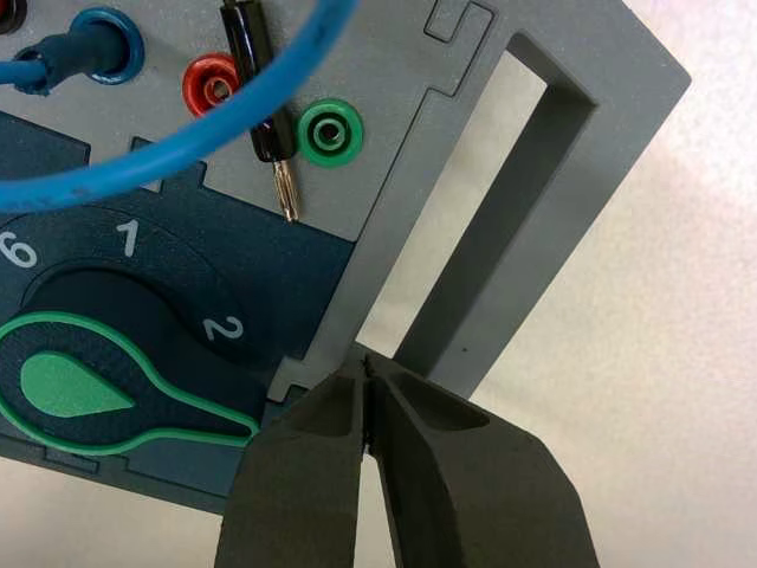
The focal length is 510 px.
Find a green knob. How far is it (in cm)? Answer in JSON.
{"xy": [73, 383], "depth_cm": 12.3}
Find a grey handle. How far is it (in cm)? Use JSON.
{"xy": [499, 285], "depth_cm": 13.1}
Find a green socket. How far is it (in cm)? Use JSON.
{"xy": [330, 129], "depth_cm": 10.9}
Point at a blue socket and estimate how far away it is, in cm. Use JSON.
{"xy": [135, 47], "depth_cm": 10.0}
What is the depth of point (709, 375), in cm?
24.4
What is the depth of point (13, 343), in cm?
12.1
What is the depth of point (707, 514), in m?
0.293
